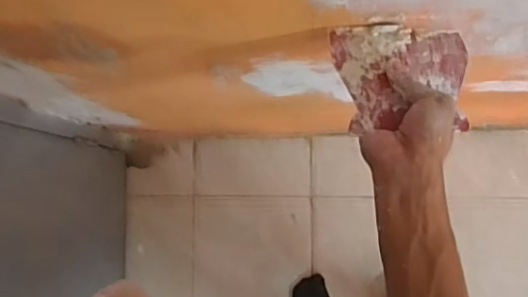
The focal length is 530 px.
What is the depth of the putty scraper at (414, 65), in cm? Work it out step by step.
Endpoints: (333, 64), (468, 64)
Actual span ≈ 12.1 cm
Apparent span = 468 − 333 = 135 px
Depth = focal length × actual span / apparent span = 530 × 12.1 / 135 = 47.5 cm
